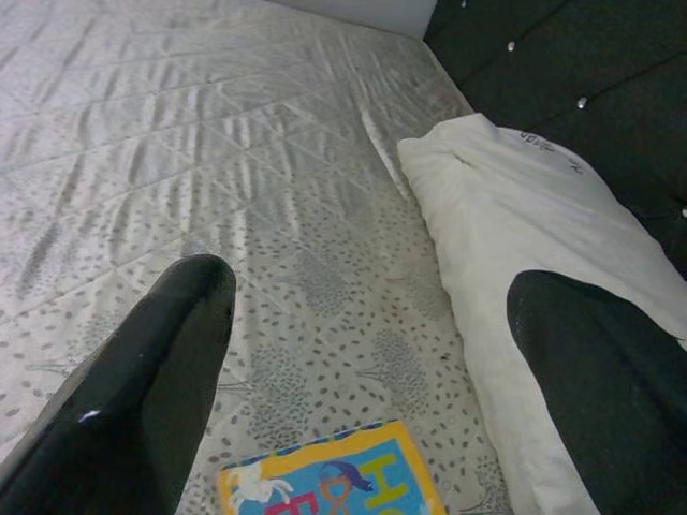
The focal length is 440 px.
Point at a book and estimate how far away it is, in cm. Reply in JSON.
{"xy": [366, 469], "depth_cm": 39.9}
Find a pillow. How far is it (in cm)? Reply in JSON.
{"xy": [513, 204], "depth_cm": 54.0}
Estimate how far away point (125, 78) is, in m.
0.693
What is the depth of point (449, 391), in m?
0.505
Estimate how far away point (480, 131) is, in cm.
67.5
